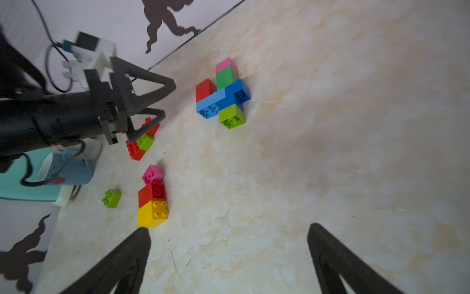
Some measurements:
> Looking at the front of a transparency of this image, is the green brick located at <232, 118> on the right or left of the yellow brick located at <152, 213>?
Right
> Using column numbers that increase to the right, is the column of the green brick located at <232, 118> the bigger number compared with the yellow brick located at <152, 213>?
Yes
